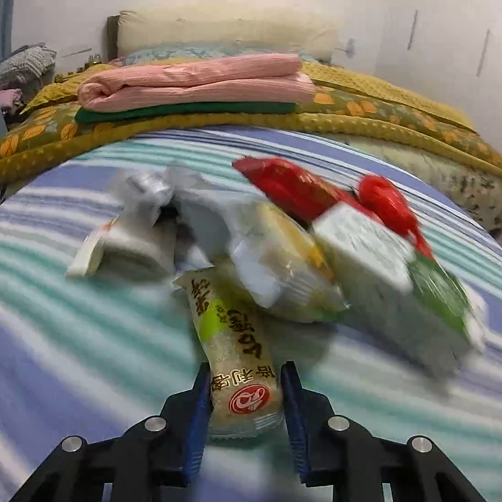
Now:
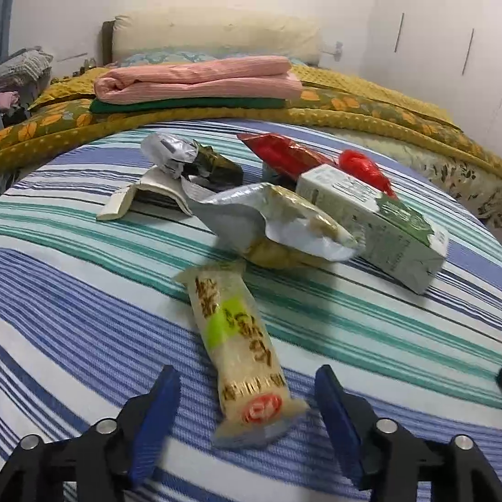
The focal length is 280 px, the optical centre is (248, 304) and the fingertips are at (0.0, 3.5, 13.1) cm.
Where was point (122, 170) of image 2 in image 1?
[102, 199]
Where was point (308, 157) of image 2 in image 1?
[322, 193]
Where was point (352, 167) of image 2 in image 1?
[377, 204]
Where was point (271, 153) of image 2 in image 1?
[276, 187]
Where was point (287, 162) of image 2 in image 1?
[297, 200]
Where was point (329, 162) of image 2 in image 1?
[347, 199]
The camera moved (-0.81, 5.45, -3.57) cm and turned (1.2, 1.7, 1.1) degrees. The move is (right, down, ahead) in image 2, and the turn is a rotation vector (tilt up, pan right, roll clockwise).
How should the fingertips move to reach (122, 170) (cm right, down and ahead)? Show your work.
In image 1: (102, 199)
Lens distortion: too large to triangulate
Depth by eye ~ 25.0 cm
Right of the camera ~ -13.3 cm
Down from the camera ~ -14.2 cm
From the fingertips = (right, down, depth) - fingertips = (-13.3, -14.2, 25.0) - (0.0, 3.5, 13.1) = (-13.3, -17.7, 11.9) cm
Between the fingers? no
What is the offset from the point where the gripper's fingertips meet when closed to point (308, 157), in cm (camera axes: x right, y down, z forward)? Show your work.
In image 1: (322, 193)
Lens distortion: too large to triangulate
Depth by eye ~ 21.7 cm
Right of the camera ~ 5.3 cm
Down from the camera ~ -12.9 cm
From the fingertips = (right, down, depth) - fingertips = (5.3, -12.9, 21.7) - (0.0, 3.5, 13.1) = (5.3, -16.4, 8.6) cm
Between the fingers? no
